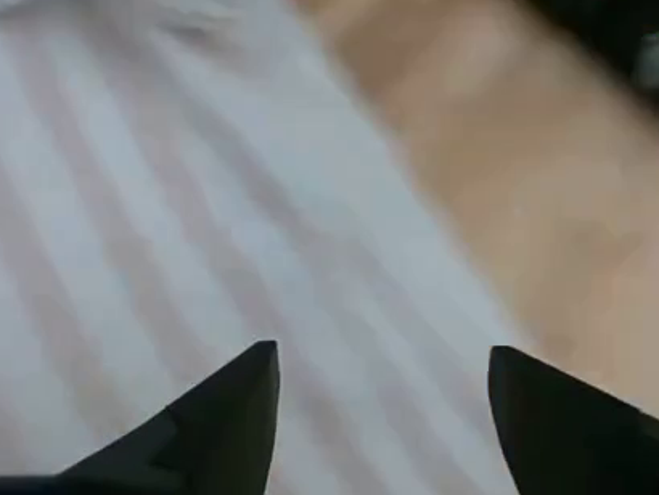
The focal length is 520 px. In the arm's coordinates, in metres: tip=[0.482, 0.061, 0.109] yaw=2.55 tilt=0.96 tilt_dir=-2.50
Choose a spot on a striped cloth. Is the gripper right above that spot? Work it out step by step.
Striped cloth: at (118, 200)
Where the gripper would land: (244, 456)
Gap right in the image ≈ -0.064 m
Gap up in the image ≈ 0.095 m
Image right, in the arm's axes = (cos(yaw), sin(yaw)) = (cos(2.55), sin(2.55)) = (-0.830, 0.558)
Image up, in the arm's axes = (-sin(yaw), cos(yaw)) = (-0.558, -0.830)
Move = gap right × image right + gap up × image up = -0.064 × (-0.830, 0.558) + 0.095 × (-0.558, -0.830) = (0.000, -0.115) m
Goal = tip + move = (0.482, 0.061) + (0.000, -0.115) = (0.482, -0.054) m
Length of the move = √(0.000² + (-0.115)²) = 0.115 m
Lined up (within 0.02 m)? 0.115 ≥ 0.02, so no
